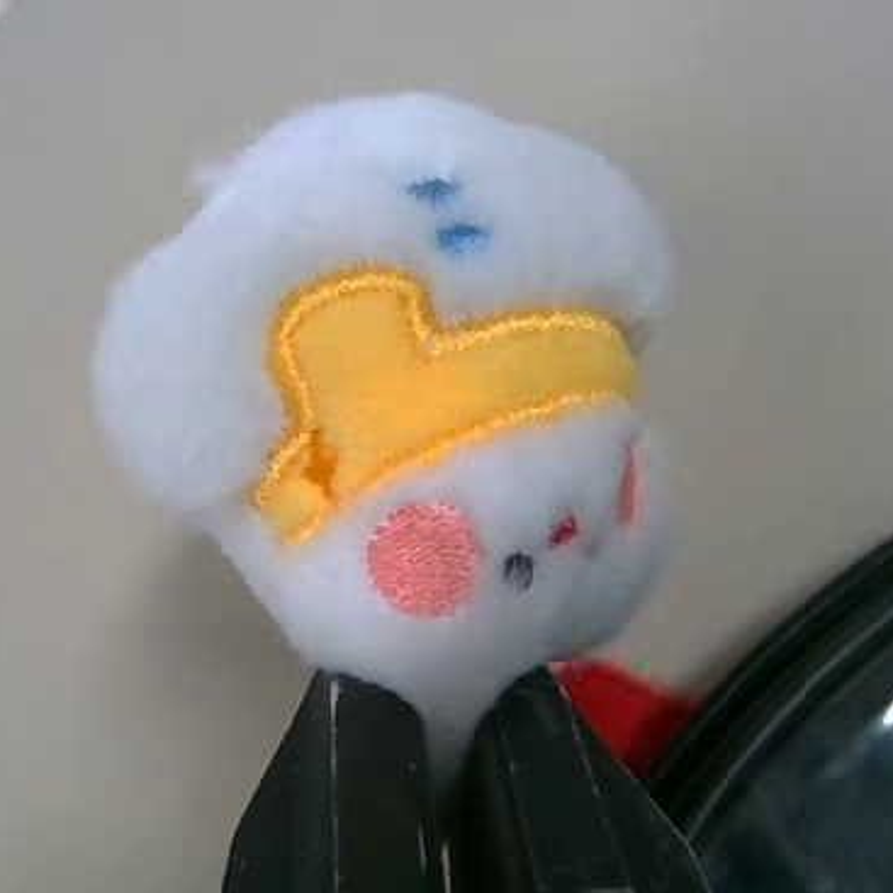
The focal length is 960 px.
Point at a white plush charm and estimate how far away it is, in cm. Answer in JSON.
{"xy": [368, 371], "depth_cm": 8.3}
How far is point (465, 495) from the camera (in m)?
0.079
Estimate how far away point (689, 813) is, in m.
0.103
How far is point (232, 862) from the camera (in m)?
0.066
